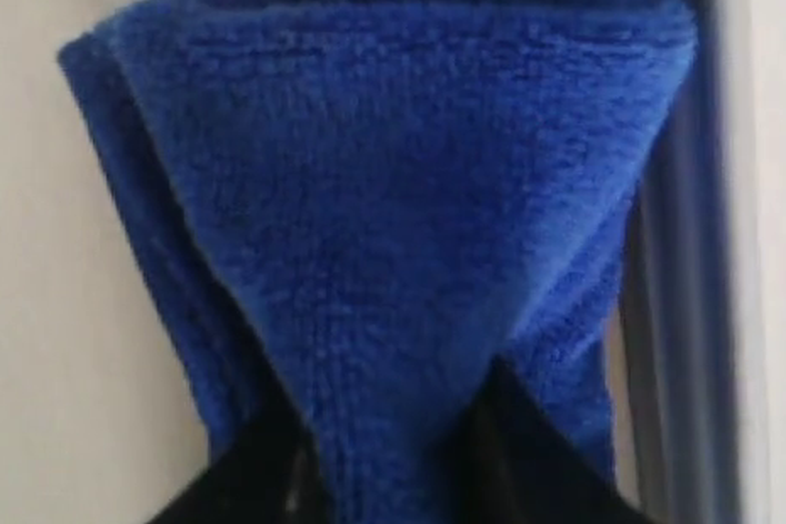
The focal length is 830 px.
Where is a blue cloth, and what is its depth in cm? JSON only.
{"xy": [403, 183], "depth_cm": 9.2}
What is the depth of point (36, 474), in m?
0.138
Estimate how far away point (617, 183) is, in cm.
9.8
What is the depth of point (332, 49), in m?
0.090
